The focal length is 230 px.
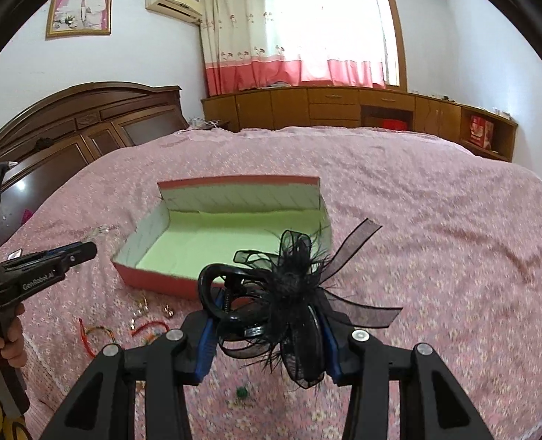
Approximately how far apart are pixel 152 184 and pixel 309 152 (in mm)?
456

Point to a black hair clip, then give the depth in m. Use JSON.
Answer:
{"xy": [288, 304], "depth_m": 0.088}

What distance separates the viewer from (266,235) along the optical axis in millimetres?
335

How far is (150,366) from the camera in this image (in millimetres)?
53

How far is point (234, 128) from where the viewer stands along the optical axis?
227.4cm

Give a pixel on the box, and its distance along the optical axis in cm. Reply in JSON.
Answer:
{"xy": [229, 234], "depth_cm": 34.6}

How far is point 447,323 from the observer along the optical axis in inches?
6.41

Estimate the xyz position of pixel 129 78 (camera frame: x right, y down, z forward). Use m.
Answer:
(-1.008, -1.059, 1.170)

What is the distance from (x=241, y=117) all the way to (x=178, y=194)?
2117mm

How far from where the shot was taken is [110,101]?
103.6 cm

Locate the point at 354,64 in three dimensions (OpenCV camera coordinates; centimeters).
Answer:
(90.9, -171.2, 192.3)

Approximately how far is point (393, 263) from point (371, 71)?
2595 mm

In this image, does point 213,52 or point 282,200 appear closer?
point 282,200

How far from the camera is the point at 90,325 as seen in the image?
0.686 feet

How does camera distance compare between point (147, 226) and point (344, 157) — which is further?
point (344, 157)

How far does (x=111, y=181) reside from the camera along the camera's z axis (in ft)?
2.075

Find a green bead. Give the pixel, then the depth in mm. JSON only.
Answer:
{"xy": [242, 392], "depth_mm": 147}

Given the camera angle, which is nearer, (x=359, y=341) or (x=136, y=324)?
(x=359, y=341)

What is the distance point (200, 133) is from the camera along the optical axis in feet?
4.239

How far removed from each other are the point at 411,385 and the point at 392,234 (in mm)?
270
